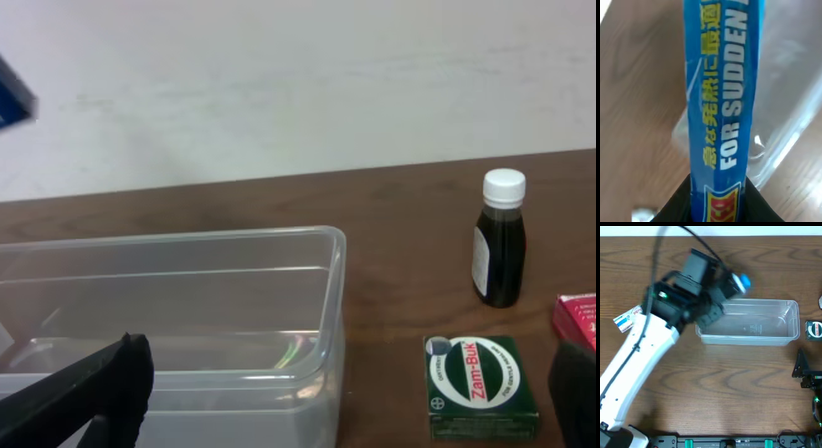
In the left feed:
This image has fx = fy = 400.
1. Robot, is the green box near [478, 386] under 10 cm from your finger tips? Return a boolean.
False
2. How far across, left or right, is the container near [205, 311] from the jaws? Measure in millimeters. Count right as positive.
-125
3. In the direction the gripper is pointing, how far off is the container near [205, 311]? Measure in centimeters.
20.7
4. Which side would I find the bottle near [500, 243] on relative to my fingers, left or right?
right
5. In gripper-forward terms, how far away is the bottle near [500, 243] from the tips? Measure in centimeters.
20.3
